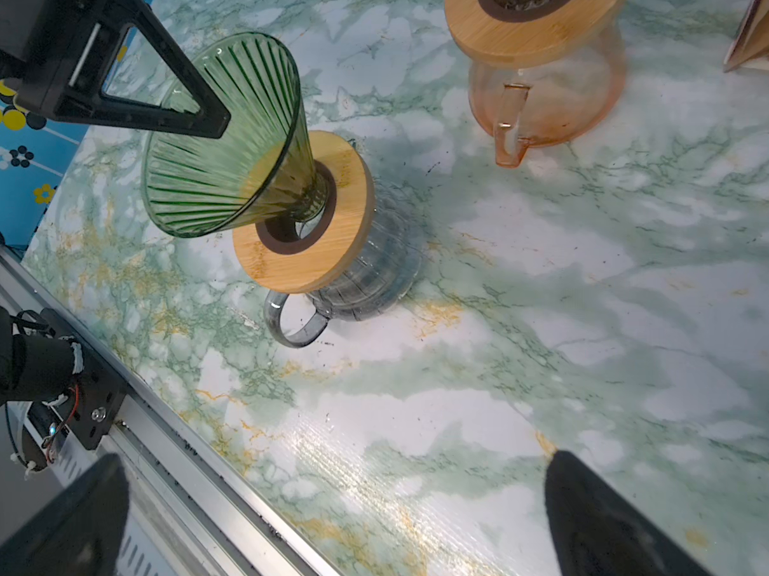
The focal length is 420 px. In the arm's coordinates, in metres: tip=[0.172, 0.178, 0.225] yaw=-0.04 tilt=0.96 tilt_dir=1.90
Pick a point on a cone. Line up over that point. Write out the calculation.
Cone: pixel (238, 152)
Going straight down, the gripper lands at: (485, 441)
Error right in the picture ≈ -0.095 m
Error up in the picture ≈ 0.146 m
Picture right, in the arm's axes = (cos(yaw), sin(yaw)) = (cos(-0.04), sin(-0.04)) = (0.999, -0.040)
Picture up, in the arm's axes = (-sin(yaw), cos(yaw)) = (0.040, 0.999)
Move = error right × picture right + error up × picture up = -0.095 × (0.999, -0.040) + 0.146 × (0.040, 0.999) = (-0.089, 0.150) m
Goal = tip + move = (0.172, 0.178) + (-0.089, 0.150) = (0.083, 0.328) m
Distance to move = √((-0.089)² + 0.150²) = 0.174 m
Lined up before the move (within 0.02 m)? 0.174 ≥ 0.02, so no
